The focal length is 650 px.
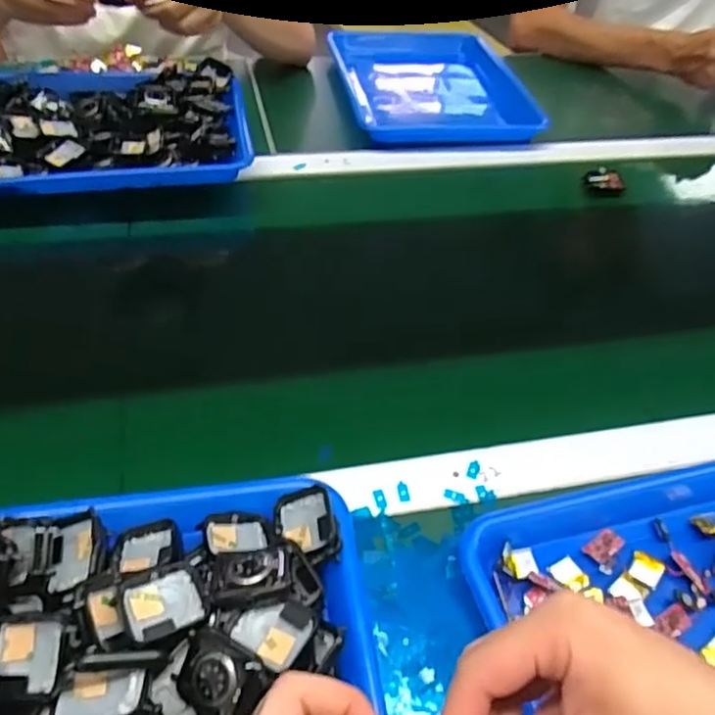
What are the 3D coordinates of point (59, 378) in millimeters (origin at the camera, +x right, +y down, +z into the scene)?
(-446, 32, 965)

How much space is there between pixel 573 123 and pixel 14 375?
2.954ft

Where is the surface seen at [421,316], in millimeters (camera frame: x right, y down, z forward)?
(178, -112, 1785)

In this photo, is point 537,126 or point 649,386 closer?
point 537,126

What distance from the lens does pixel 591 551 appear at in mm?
425

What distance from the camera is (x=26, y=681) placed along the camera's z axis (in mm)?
308

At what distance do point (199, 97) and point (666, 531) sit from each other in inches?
24.92

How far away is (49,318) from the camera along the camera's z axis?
0.962 m

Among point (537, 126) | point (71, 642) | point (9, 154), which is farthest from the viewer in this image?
point (537, 126)

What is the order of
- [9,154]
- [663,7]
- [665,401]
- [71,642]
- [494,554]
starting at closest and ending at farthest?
[71,642], [494,554], [9,154], [663,7], [665,401]

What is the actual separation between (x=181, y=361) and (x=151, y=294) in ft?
0.405

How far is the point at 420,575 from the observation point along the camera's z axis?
1.354 ft

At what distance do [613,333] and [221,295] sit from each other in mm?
989

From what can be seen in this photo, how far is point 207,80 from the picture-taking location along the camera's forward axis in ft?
2.466

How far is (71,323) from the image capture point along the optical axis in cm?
98.1

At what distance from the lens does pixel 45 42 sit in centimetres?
89.7

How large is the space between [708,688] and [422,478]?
254mm

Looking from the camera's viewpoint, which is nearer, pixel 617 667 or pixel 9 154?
pixel 617 667

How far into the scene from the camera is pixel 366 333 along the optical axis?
1.788m

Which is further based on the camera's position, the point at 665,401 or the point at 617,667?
the point at 665,401

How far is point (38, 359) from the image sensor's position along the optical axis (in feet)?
3.112

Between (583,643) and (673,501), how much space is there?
275mm

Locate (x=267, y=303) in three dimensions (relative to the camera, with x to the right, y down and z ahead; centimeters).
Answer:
(-18.6, -11.3, 134.0)
